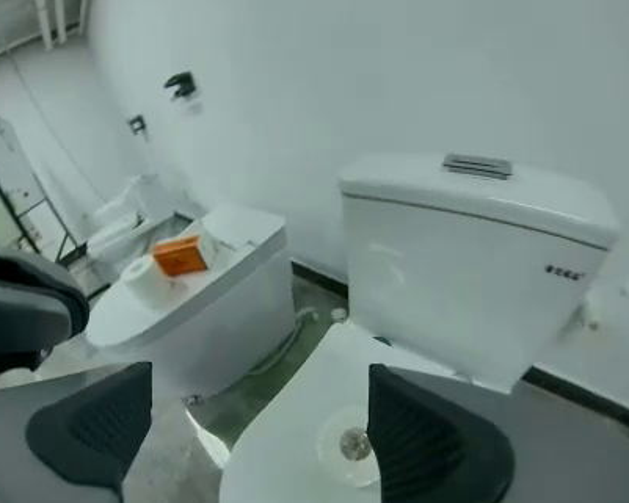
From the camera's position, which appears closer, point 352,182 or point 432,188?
point 432,188

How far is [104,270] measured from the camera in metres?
1.442

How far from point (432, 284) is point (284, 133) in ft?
2.418

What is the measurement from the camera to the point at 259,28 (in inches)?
23.67

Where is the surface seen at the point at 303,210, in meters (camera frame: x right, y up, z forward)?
(-0.044, 0.174, 1.007)

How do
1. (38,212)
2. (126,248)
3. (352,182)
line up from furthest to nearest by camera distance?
(38,212) > (126,248) > (352,182)

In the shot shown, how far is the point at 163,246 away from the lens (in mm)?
573

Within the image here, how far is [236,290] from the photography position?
0.653 m

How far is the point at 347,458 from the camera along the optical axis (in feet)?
0.968

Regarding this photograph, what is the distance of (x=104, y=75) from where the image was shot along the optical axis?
64.31 inches

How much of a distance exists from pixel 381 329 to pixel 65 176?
3.539 metres

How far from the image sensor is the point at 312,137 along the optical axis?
2.517 feet

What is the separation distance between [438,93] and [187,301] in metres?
0.785

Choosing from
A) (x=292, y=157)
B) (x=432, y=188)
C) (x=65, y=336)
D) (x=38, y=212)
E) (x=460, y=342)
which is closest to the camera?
(x=65, y=336)

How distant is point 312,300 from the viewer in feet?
3.676

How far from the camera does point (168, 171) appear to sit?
1778 mm

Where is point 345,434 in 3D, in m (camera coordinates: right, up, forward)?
(0.062, -0.283, 0.323)

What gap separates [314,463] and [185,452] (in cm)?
63.1

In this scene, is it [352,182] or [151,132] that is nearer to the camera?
[352,182]

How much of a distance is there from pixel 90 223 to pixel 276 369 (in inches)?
122.64

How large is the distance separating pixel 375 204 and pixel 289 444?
15.29 inches

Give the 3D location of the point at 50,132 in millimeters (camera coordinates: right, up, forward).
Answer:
(-3015, 1479, 1518)

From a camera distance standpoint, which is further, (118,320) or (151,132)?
(151,132)
